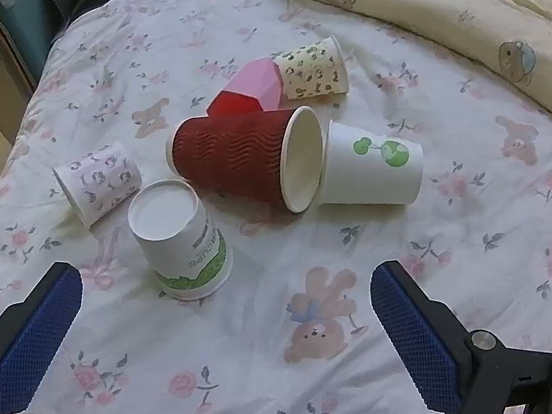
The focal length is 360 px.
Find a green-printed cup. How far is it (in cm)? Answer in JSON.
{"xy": [189, 256], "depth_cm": 24.3}
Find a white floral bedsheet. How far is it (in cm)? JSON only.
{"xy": [196, 413], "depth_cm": 20.2}
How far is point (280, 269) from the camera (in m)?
0.275
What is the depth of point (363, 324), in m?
0.225
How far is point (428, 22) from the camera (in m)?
0.390
